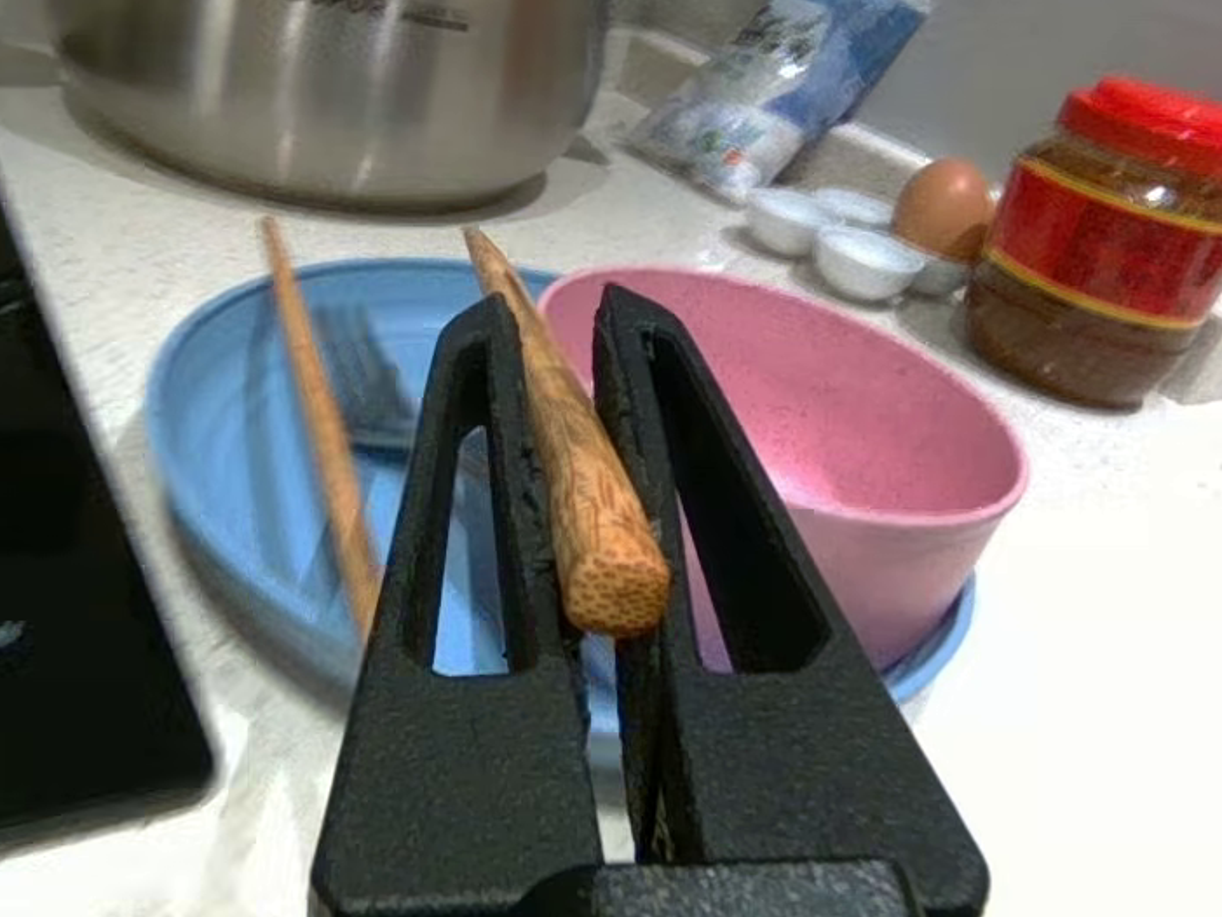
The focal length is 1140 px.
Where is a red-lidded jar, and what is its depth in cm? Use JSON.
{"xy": [1118, 241], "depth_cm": 40.8}
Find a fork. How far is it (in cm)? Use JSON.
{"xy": [368, 373], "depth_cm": 32.3}
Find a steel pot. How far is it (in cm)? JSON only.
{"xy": [321, 23], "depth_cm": 40.6}
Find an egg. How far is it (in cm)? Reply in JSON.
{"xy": [940, 201], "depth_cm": 50.5}
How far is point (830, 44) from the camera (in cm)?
59.9
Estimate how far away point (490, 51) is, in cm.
43.1
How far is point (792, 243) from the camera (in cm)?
51.6
